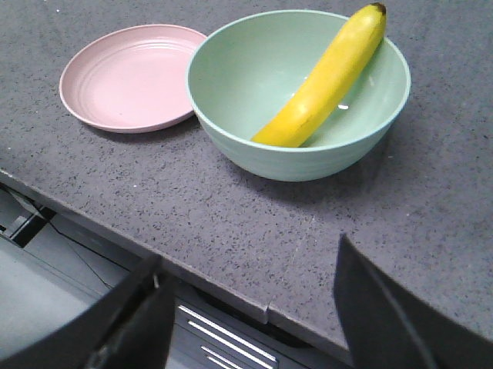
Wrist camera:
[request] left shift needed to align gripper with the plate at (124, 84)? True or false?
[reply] true
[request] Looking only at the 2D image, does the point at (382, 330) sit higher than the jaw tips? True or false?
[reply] False.
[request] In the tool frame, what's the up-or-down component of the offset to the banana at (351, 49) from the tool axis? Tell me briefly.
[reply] Target offset 5.7 cm up.
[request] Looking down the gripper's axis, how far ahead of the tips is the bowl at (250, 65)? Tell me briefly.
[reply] 33.3 cm ahead.
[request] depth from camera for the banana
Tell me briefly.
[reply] Close to 34.7 cm.
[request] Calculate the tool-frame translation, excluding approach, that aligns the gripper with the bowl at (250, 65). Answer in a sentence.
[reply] It's 0.2 cm right and 3.8 cm up in the gripper's frame.
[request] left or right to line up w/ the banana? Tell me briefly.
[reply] Right, that's it.
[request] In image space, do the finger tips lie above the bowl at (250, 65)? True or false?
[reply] False.
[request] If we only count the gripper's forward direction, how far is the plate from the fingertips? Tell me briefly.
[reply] 39.3 cm more.
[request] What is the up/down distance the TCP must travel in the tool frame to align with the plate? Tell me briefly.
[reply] Jog 1.0 cm up.
